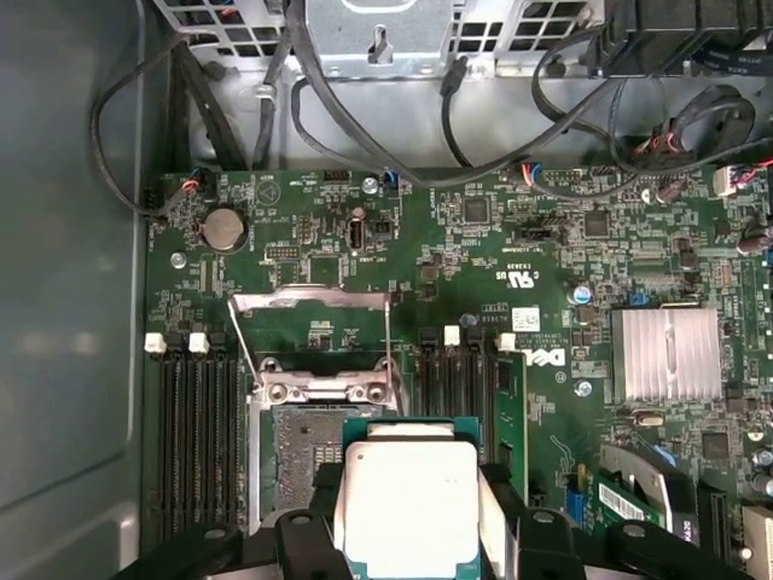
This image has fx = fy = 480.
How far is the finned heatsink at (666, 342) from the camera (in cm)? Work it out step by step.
Real size ~ 4.1 cm
Opposite edges: (665, 309), (668, 400)
Size in the image = sqrt((668 - 665)**2 + (400 - 309)**2) = 91 px
Distance from the camera = focal length * real size / size in the image = 480 * 4.1 / 91 = 21.6 cm
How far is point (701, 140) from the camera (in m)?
0.241
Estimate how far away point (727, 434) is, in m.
0.222
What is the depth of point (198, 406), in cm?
22.9
